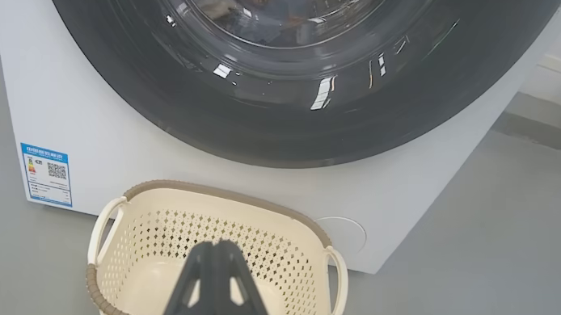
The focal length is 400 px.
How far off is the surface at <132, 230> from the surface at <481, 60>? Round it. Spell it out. forty-four centimetres
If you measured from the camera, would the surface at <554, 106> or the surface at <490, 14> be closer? the surface at <490, 14>
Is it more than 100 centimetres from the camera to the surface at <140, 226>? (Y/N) N
